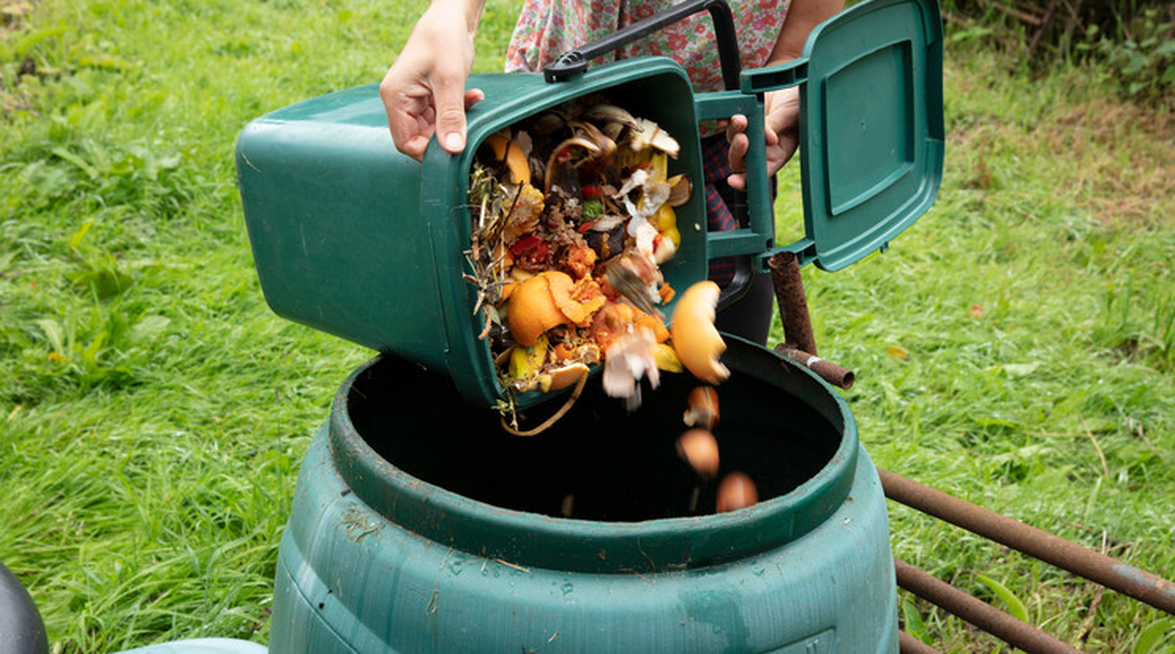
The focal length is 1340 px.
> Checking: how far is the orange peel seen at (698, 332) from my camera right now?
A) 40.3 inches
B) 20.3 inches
A
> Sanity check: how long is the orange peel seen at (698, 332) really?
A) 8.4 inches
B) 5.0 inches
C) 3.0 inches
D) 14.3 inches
C
